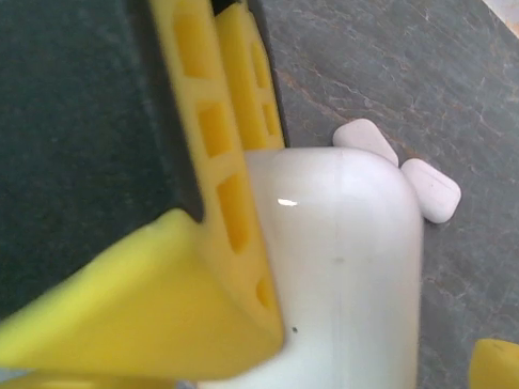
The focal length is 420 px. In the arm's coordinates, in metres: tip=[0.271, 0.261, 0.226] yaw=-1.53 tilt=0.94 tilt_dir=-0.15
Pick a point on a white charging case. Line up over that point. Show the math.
White charging case: pixel (340, 215)
Going straight down, the gripper lands at: (323, 358)
Gap right in the image ≈ -0.006 m, after correcting for the viewing angle (in raw pixels, the point is right of the landing spot)
Gap up in the image ≈ 0.018 m
Image right, in the arm's axes = (cos(yaw), sin(yaw)) = (cos(-1.53), sin(-1.53)) = (0.041, -0.999)
Image up, in the arm's axes = (-sin(yaw), cos(yaw)) = (0.999, 0.041)
Move = gap right * image right + gap up * image up = -0.006 * (0.041, -0.999) + 0.018 * (0.999, 0.041) = (0.018, 0.007) m
Goal = tip + move = (0.271, 0.261) + (0.018, 0.007) = (0.289, 0.268) m
Distance to move = sqrt(0.018^2 + 0.007^2) = 0.019 m
Lined up before the move (within 0.02 m)? 0.019 < 0.02, so yes
